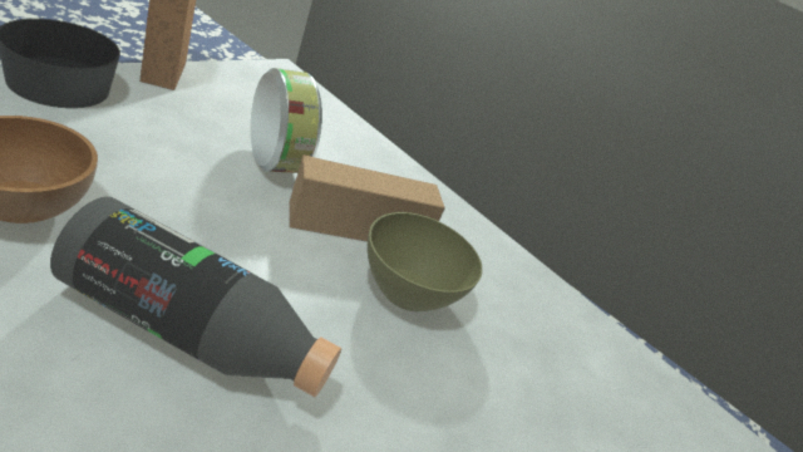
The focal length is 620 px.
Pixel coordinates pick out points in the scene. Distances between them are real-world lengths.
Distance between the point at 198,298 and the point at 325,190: 16 centimetres
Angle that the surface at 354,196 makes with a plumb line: 1 degree
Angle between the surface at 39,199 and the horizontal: 86 degrees
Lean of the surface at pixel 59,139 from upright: 9 degrees
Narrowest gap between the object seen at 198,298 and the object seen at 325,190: 11 centimetres
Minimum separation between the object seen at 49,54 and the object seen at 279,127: 11 centimetres
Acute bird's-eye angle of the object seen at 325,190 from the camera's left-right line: 9 degrees
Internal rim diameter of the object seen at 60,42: 9 centimetres
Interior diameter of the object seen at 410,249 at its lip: 8 centimetres
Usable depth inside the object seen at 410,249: 4 centimetres
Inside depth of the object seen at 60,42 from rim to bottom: 3 centimetres
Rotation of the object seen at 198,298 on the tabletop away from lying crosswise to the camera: 21 degrees
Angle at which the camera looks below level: 32 degrees
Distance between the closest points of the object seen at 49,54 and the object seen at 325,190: 18 centimetres
